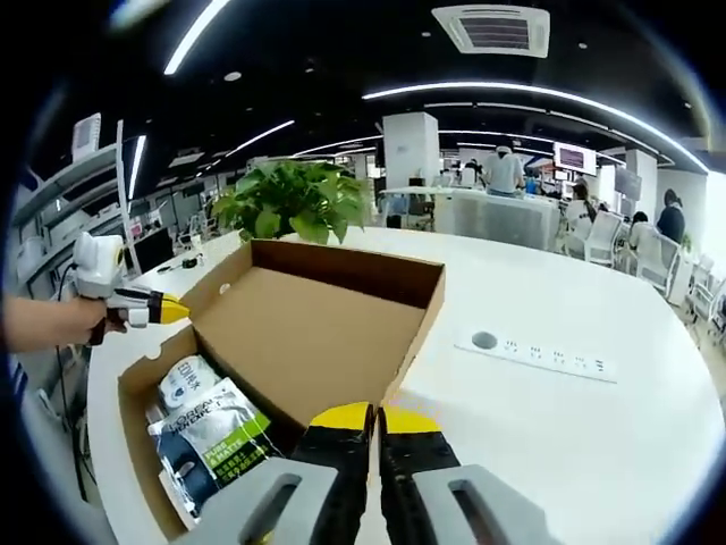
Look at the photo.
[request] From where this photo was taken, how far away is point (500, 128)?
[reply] ~4.391 m
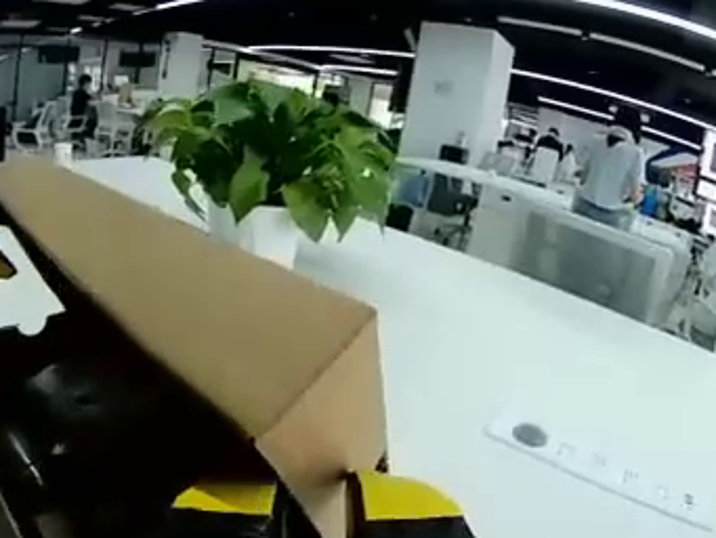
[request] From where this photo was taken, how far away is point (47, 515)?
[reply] ~0.163 m
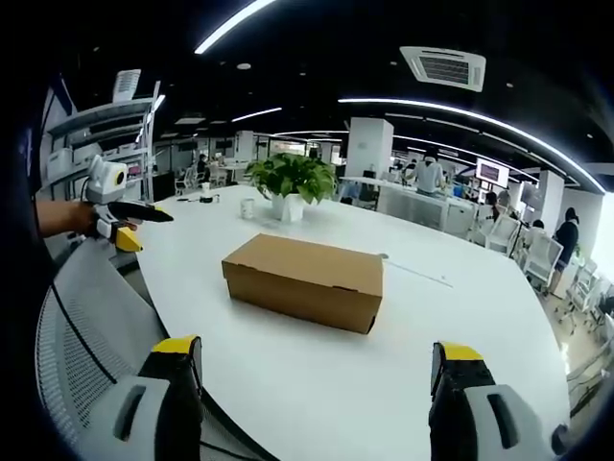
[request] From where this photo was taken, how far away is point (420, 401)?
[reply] ~0.200 m
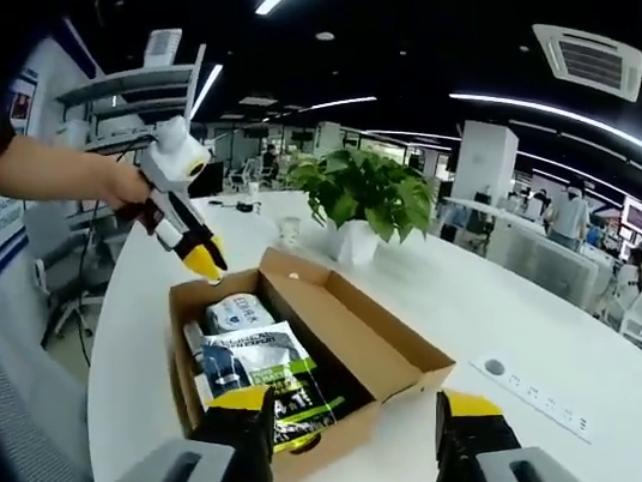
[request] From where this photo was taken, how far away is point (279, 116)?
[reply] ~6.242 m
